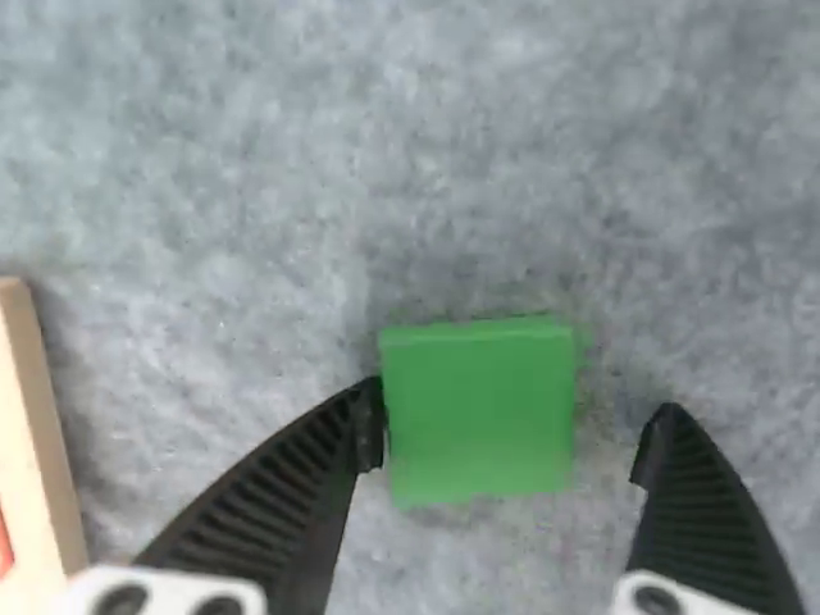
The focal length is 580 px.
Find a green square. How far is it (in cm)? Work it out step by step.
Position in the image: (477, 408)
Endpoints: (385, 418), (574, 403)
Apparent size = sqrt((574 - 385)^2 + (418 - 403)^2) = 190 px
Real size ≈ 3.8 cm
Distance from the camera = focal length * real size / apparent size = 580 * 3.8 / 190 = 11.6 cm
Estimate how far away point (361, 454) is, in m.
0.115
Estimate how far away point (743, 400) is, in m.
0.124
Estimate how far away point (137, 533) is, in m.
0.136
